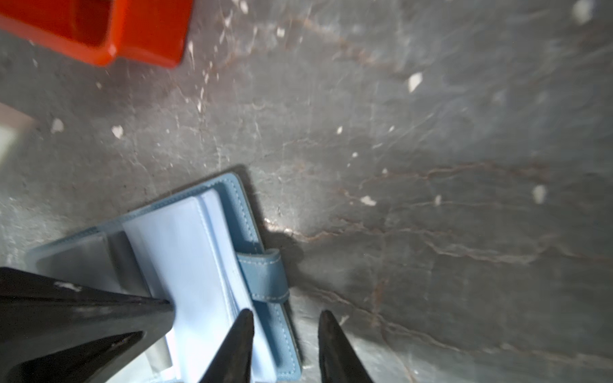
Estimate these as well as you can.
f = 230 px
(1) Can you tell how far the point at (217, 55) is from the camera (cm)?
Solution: About 10.7 centimetres.
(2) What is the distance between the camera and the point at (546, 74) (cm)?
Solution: The camera is 8.6 centimetres from the point at (546, 74).
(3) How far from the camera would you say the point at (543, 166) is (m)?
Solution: Around 0.090 metres.
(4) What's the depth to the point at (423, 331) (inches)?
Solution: It's 4.2 inches away.
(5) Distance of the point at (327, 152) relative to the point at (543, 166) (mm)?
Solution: roughly 77 millimetres
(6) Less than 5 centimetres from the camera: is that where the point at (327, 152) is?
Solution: No.
